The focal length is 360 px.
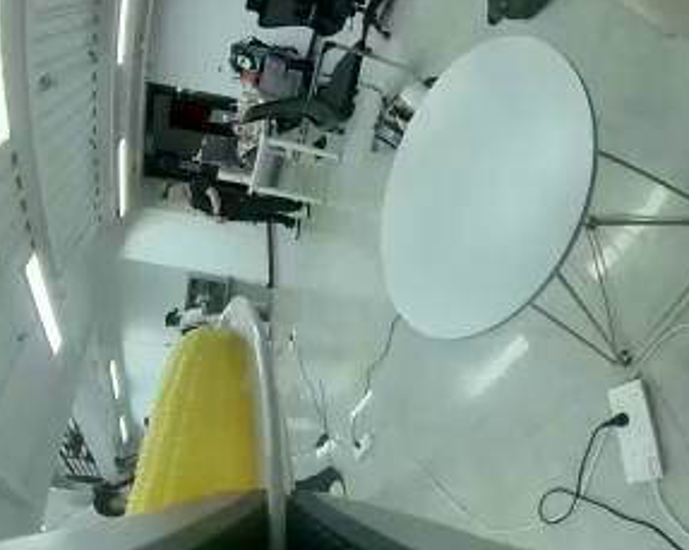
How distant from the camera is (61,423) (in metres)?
3.321

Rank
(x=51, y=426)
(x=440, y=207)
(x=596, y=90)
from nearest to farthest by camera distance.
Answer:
1. (x=440, y=207)
2. (x=596, y=90)
3. (x=51, y=426)

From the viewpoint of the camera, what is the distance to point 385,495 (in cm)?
158.1

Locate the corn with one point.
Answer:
(188, 416)

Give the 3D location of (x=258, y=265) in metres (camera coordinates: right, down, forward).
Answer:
(-1.212, -0.148, 5.046)

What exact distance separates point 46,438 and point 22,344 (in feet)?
4.755

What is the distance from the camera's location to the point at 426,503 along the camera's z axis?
131.4cm

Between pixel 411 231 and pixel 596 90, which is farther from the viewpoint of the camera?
pixel 596 90

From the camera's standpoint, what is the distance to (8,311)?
236.2cm

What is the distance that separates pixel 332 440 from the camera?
7.408 ft

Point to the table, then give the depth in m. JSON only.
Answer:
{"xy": [483, 190], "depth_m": 0.511}

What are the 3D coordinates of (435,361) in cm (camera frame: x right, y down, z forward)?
(39.1, 35.9, 151.3)

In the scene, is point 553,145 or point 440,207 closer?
point 553,145

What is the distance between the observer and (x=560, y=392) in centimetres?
94.3

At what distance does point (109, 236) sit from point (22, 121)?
264.1 centimetres

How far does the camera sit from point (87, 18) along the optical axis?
2828 mm

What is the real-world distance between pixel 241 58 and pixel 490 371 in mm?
3193

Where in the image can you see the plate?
(267, 407)

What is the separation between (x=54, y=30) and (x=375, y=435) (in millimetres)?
4092

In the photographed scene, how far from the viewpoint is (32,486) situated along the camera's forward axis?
2.666 m
